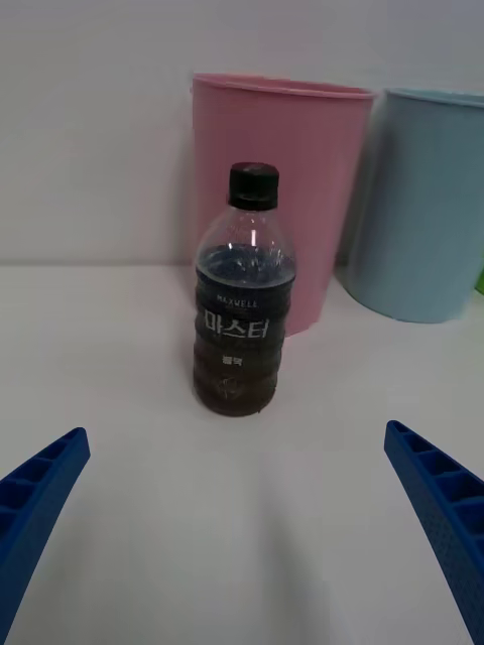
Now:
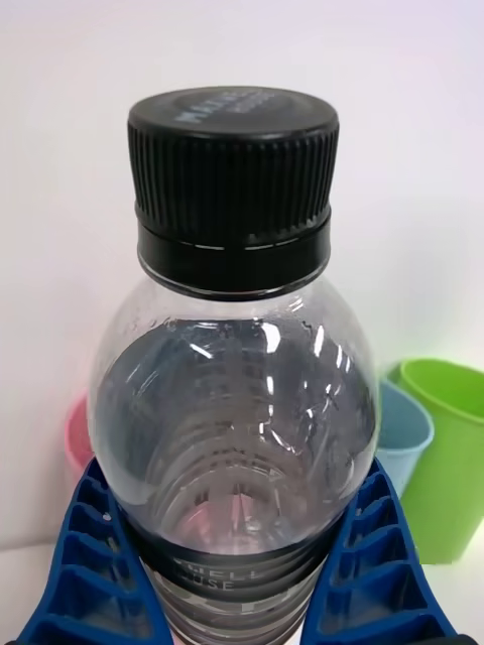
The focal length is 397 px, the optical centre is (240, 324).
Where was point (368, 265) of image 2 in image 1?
out of view
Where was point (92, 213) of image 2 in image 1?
out of view
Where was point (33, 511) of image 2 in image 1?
[163, 228]
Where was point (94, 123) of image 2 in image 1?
out of view
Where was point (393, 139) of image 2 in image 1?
out of view
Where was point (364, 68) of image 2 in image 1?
out of view
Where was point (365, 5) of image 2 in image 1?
out of view
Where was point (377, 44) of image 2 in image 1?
out of view
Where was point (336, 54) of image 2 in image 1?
out of view
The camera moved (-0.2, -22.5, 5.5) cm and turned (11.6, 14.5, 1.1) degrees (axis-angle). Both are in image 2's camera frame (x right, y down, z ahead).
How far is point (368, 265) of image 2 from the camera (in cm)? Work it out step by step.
Match in image 1: out of view, so can't triangulate
Depth ≈ 45.7 cm
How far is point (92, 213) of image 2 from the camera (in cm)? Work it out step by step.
Match in image 1: out of view, so can't triangulate
Depth ≈ 33.4 cm
